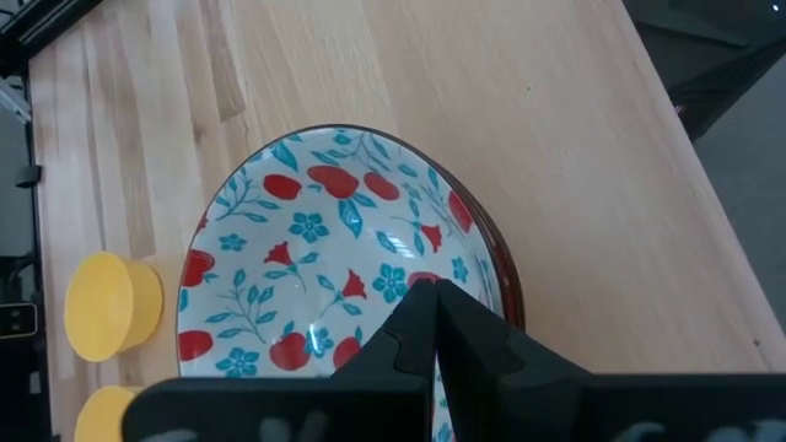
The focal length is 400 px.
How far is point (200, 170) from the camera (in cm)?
46.5
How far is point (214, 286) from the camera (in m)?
0.149
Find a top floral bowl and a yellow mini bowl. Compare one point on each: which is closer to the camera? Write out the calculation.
Top floral bowl: at (339, 220), depth: about 15.7 cm
Yellow mini bowl: at (113, 296), depth: about 44.7 cm
Comparison: 15.7 < 44.7
Answer: top floral bowl
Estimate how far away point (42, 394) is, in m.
0.534
